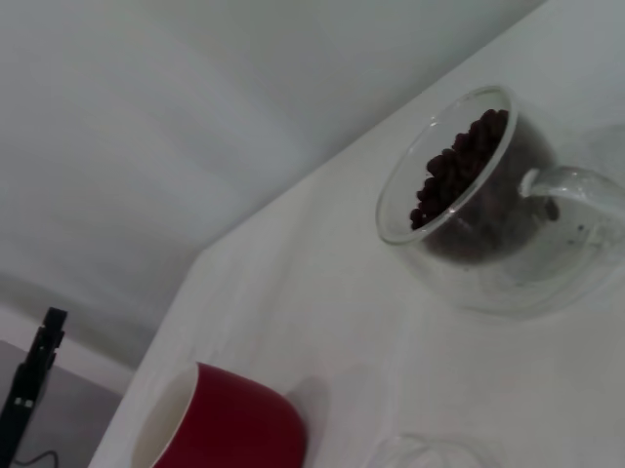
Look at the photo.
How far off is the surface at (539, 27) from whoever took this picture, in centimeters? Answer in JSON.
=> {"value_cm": 43.7}
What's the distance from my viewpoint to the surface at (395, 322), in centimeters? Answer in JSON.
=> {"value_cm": 37.8}
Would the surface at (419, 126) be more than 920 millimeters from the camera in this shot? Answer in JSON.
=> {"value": false}
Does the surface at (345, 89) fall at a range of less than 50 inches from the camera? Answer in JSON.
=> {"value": true}
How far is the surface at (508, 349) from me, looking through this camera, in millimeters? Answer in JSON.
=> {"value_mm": 284}
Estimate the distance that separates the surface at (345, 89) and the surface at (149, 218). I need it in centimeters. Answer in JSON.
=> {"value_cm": 46.1}
